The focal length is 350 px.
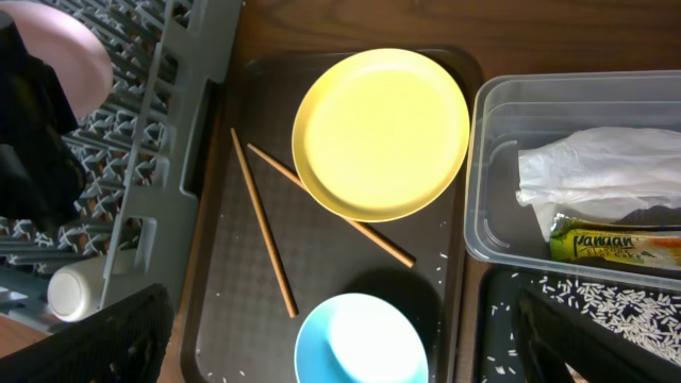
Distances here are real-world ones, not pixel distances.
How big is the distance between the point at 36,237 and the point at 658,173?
0.741 m

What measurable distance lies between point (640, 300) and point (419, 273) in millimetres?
175

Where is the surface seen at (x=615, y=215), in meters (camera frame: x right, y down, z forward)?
(0.225, 0.021, 0.276)

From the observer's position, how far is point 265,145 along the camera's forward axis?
41.9cm

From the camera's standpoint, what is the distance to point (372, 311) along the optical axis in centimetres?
32.8

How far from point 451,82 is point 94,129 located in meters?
0.487

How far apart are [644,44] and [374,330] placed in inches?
14.21

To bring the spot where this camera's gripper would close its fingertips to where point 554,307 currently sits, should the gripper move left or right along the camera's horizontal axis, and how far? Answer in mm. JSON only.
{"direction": "right", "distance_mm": 50}

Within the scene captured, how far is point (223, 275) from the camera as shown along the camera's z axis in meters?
0.408

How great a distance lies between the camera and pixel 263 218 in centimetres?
40.0

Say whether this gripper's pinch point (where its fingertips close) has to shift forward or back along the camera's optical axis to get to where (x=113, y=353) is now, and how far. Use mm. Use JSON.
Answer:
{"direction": "back", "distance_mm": 22}

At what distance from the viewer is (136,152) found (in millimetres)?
359

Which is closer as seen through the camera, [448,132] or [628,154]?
[628,154]

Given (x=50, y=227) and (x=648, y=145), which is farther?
(x=648, y=145)

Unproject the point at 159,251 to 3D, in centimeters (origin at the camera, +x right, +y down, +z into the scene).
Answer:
(-20.3, 7.0, 39.2)

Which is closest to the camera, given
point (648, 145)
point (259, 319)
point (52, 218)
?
point (52, 218)

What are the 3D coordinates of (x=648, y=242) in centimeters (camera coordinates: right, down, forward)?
(23.9, 4.0, 26.2)

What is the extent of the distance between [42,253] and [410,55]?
51.1 centimetres

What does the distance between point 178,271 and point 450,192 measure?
0.330 m

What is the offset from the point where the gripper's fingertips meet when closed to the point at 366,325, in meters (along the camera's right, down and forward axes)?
(0.029, 0.097, 0.242)

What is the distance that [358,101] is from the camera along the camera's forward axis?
384 mm

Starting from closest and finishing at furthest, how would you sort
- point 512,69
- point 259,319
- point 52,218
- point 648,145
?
point 52,218, point 648,145, point 512,69, point 259,319

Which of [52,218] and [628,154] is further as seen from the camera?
[628,154]

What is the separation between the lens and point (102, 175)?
485mm

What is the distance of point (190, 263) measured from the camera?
0.428m

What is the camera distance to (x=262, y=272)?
0.391m

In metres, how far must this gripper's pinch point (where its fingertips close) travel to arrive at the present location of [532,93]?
0.244
